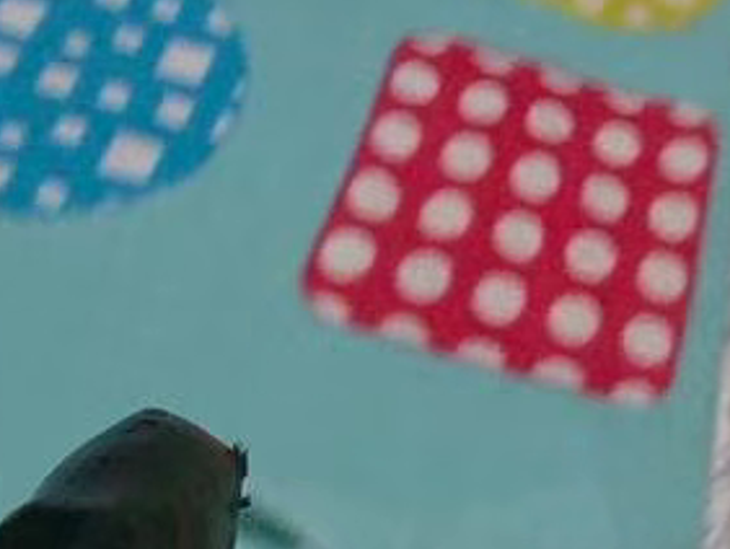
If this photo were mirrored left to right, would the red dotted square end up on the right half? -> no
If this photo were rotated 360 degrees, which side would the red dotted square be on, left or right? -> right
